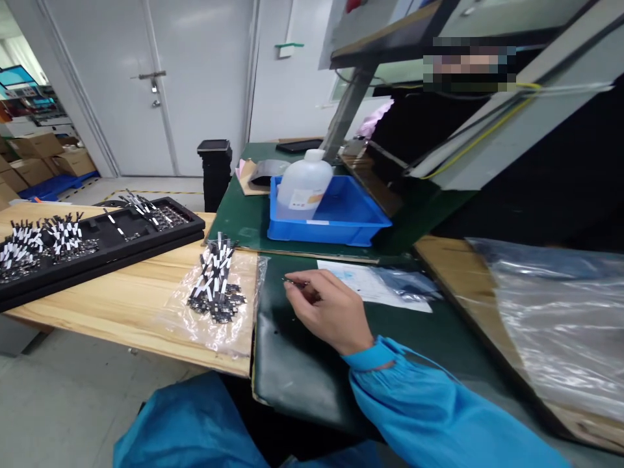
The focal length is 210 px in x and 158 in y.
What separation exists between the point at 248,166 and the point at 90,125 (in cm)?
239.8

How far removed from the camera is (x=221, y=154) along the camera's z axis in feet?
3.240

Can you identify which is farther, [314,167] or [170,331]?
[314,167]

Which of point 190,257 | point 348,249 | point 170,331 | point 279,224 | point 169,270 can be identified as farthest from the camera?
point 348,249

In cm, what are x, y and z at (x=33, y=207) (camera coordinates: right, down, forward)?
(-91.1, -12.6, 36.8)

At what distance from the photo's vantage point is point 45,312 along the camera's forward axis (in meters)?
0.208

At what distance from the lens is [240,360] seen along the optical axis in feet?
0.976

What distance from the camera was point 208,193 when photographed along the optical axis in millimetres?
1091

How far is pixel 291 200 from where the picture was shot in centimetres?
51.5

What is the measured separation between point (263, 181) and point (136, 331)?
0.673 meters

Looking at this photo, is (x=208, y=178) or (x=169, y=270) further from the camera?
(x=208, y=178)

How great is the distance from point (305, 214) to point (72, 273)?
556 mm

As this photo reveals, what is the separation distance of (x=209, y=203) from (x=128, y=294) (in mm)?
924

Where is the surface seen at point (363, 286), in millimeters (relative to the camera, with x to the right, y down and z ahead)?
(82, 127, 495)

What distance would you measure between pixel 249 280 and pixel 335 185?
0.478 m

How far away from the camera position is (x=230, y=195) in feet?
2.190

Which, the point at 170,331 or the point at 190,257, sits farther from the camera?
the point at 190,257

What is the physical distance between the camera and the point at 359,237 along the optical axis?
1.768 feet

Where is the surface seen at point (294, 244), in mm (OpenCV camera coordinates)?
(-32, 31, 521)

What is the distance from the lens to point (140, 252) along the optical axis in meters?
0.360

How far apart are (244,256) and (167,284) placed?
0.185 meters

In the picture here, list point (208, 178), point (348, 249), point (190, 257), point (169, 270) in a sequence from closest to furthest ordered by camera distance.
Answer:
point (169, 270) → point (190, 257) → point (348, 249) → point (208, 178)

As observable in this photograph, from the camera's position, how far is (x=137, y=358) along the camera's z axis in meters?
0.669
